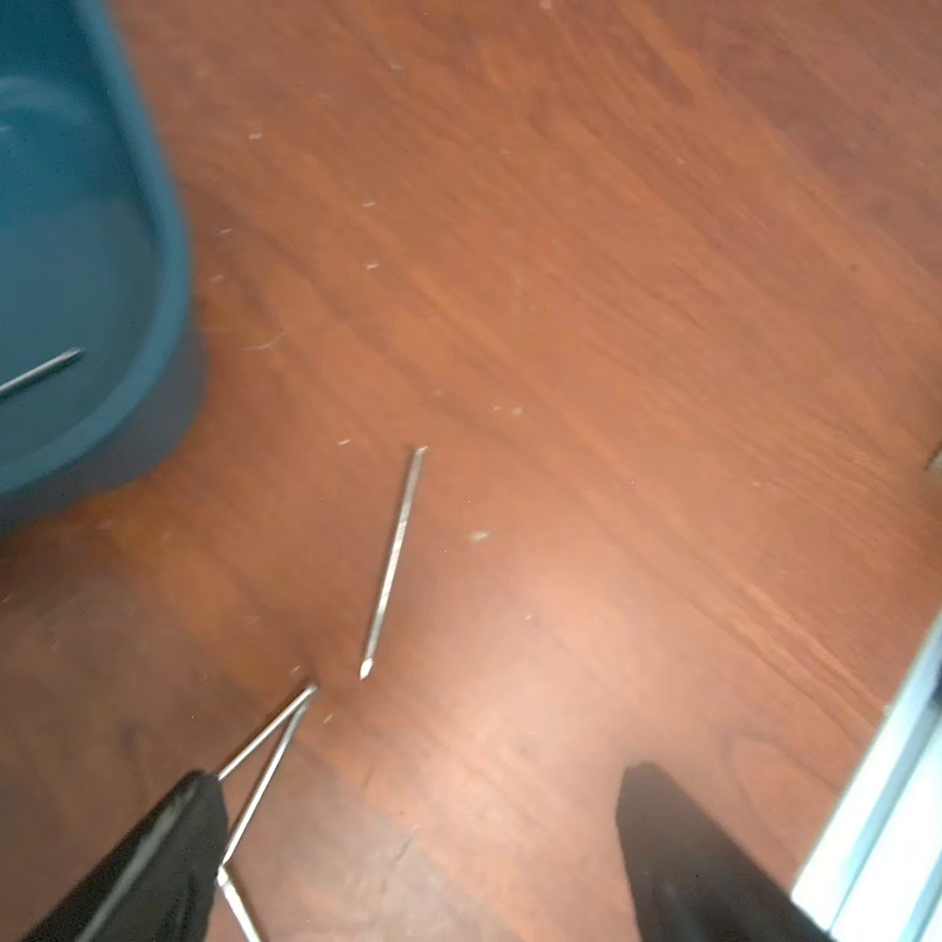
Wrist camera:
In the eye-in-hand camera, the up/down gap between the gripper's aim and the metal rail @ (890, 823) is one hundred six millimetres down.
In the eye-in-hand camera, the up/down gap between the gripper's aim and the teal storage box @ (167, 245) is seventy-eight millimetres up.
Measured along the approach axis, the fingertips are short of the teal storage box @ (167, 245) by seventy-one millimetres.
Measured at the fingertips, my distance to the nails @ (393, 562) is ninety-five millimetres.
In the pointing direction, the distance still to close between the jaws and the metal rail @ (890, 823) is fifty-eight millimetres.
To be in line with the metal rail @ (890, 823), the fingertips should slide one hundred seventy-two millimetres to the right.
